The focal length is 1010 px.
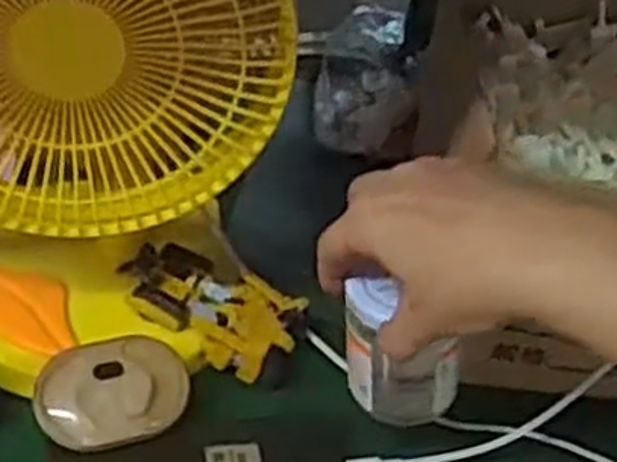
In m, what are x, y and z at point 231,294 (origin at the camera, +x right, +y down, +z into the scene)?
(-0.049, 0.040, 0.631)

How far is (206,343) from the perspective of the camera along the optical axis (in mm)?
609

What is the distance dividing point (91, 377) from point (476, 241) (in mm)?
264

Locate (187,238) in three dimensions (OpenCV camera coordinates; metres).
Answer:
(-0.080, 0.005, 0.661)

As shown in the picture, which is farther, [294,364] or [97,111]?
[294,364]

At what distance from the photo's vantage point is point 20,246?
64.9 cm

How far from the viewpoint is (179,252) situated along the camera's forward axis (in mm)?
640

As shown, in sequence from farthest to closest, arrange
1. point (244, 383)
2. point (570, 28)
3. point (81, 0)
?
point (570, 28) > point (244, 383) > point (81, 0)

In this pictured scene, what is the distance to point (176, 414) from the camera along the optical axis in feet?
1.878

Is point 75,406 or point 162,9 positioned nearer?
point 162,9

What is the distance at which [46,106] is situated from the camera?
0.500m

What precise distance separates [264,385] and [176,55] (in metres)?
0.221

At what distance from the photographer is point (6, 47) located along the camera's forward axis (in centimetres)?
47.6

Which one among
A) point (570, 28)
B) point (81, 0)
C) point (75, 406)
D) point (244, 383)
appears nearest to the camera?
point (81, 0)

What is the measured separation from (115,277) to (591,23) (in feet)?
1.244

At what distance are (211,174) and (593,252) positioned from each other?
0.213 metres

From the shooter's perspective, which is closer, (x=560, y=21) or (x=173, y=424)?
(x=173, y=424)

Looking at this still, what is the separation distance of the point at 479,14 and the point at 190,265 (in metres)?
0.270

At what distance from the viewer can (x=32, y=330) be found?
1.960 feet

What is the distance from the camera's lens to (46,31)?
47.2 centimetres

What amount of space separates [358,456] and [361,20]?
18.91 inches

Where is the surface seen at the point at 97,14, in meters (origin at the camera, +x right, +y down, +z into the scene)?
(-0.099, -0.102, 0.470)

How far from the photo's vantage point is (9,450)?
1.801 feet
